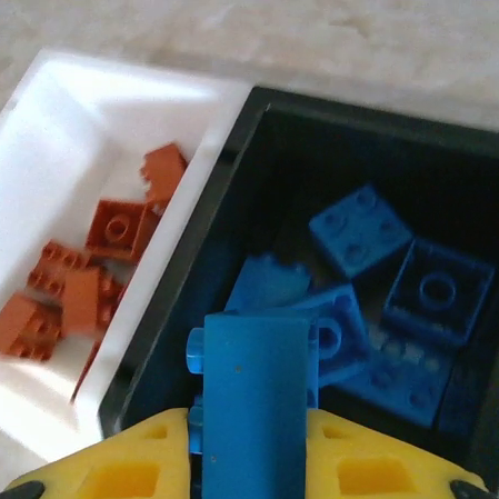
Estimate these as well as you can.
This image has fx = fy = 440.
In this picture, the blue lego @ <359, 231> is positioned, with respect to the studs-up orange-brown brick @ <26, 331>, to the right.
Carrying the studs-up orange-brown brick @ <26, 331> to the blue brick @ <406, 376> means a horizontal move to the right in the frame.
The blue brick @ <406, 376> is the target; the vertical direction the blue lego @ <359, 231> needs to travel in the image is down.
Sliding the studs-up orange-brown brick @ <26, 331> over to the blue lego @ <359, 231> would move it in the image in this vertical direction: up.
